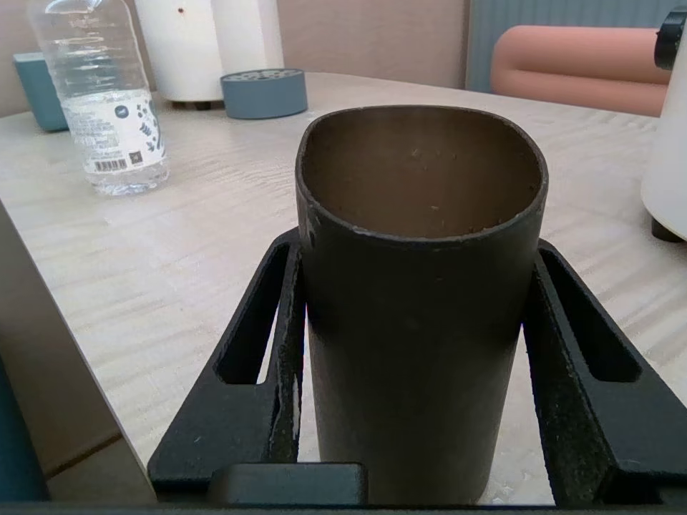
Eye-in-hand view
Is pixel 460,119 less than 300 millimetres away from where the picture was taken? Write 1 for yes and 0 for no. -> 1
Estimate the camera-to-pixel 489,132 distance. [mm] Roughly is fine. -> 112 millimetres
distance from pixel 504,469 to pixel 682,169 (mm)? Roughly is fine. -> 221 millimetres
